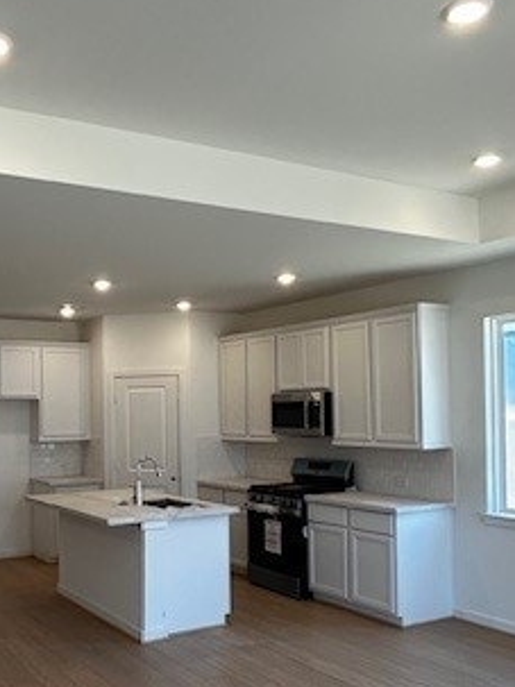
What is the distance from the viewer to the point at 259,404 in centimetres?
724

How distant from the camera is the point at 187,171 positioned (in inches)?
143

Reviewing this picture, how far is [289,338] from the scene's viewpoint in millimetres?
6917

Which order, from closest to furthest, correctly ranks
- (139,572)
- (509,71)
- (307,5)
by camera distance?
(307,5) → (509,71) → (139,572)

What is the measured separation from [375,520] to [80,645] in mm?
2299

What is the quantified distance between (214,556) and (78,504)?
1.08 metres

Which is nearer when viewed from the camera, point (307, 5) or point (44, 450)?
point (307, 5)

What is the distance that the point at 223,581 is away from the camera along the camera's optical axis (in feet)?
17.7

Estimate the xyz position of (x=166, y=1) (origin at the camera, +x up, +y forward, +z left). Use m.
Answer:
(1.07, 2.42, 0.30)

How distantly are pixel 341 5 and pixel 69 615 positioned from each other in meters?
4.64

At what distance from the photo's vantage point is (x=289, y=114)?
3.41 m

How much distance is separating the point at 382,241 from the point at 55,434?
4450 millimetres

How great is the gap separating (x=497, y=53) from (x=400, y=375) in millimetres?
3136

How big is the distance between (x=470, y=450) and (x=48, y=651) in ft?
10.9

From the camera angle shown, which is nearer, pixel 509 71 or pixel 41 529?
pixel 509 71

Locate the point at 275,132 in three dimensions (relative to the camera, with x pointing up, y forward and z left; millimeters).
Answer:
(969, 3608, -63)

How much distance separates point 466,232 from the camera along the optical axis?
16.2 feet

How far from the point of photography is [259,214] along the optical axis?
3940 millimetres

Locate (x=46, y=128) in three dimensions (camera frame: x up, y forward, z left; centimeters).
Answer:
(93, 320, 92)

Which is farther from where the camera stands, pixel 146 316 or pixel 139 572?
pixel 146 316

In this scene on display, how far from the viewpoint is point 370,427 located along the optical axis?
6072 mm

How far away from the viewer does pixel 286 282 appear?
615 centimetres

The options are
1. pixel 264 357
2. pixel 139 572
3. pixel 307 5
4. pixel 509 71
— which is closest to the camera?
pixel 307 5
